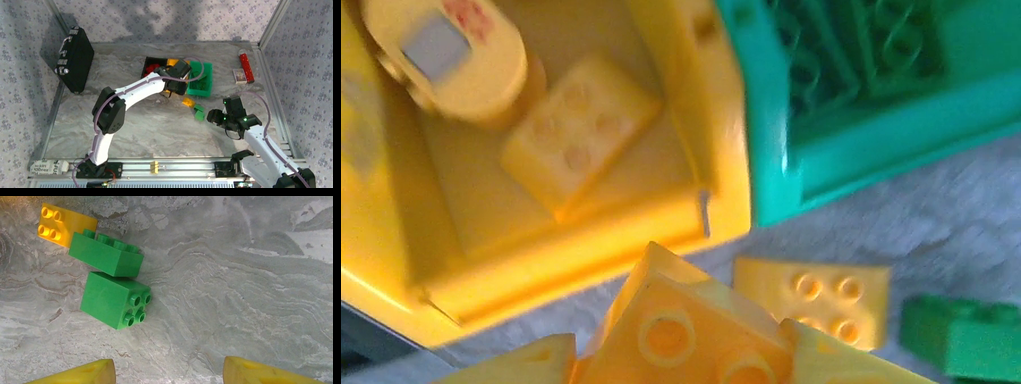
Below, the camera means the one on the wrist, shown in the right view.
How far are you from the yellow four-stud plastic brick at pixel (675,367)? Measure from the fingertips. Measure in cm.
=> 2 cm
